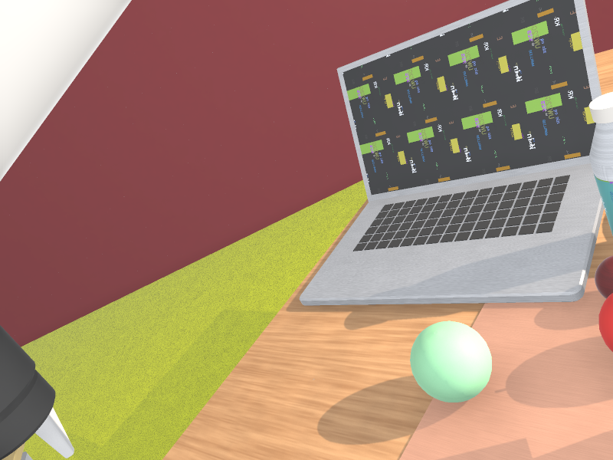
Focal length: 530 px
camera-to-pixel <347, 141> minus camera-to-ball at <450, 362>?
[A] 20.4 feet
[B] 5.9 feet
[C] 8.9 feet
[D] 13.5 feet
C
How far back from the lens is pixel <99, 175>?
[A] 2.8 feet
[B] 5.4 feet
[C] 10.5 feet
C
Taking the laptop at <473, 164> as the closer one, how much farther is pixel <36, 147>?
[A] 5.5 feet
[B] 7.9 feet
B
